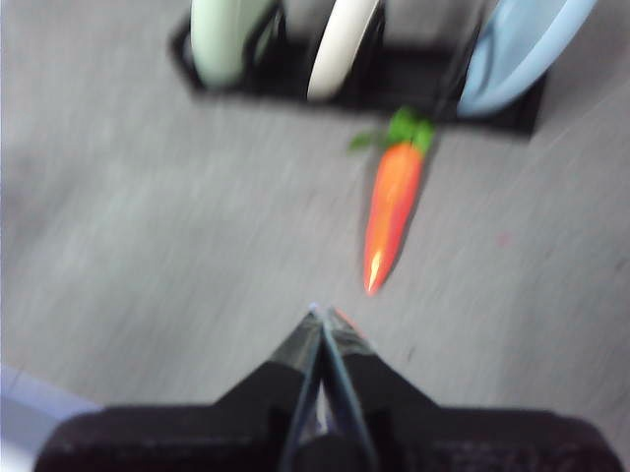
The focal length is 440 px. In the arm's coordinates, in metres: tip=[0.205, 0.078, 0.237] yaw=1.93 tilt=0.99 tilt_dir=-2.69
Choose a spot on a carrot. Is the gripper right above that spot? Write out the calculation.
Carrot: pixel (409, 135)
Where the gripper would land: (362, 450)
Error right in the image ≈ 0.060 m
Error up in the image ≈ 0.270 m
Image right, in the arm's axes = (cos(yaw), sin(yaw)) = (cos(1.93), sin(1.93)) = (-0.352, 0.936)
Image up, in the arm's axes = (-sin(yaw), cos(yaw)) = (-0.936, -0.352)
Move = error right * image right + error up * image up = 0.060 * (-0.352, 0.936) + 0.270 * (-0.936, -0.352) = (-0.274, -0.039) m
Goal = tip + move = (0.205, 0.078) + (-0.274, -0.039) = (-0.069, 0.039) m
Distance to move = sqrt((-0.274)^2 + (-0.039)^2) = 0.277 m
Lined up (within 0.02 m)? 0.277 >= 0.02, so no
